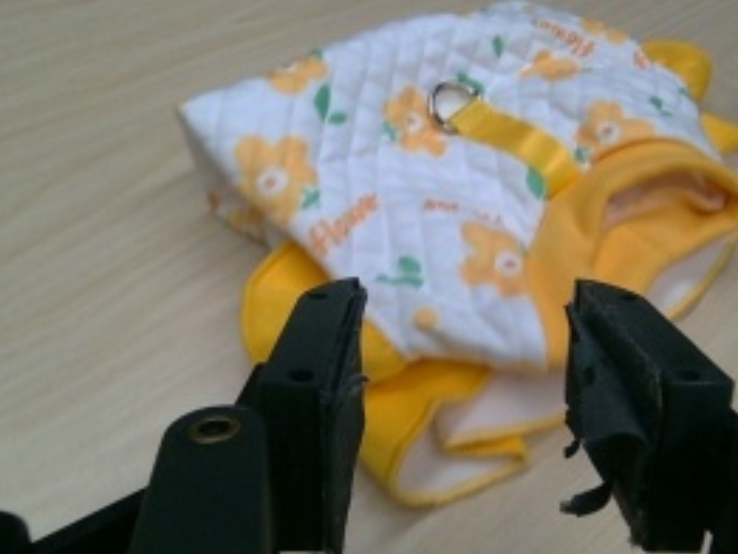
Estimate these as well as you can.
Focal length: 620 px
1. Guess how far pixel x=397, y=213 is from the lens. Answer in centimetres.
19.3cm
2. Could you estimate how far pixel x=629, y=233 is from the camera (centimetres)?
20.5cm
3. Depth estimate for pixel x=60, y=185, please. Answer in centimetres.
23.6cm
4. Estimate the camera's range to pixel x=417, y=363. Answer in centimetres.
17.5cm
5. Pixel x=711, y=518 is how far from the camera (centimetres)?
7.3cm
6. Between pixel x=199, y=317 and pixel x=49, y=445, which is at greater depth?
pixel x=199, y=317
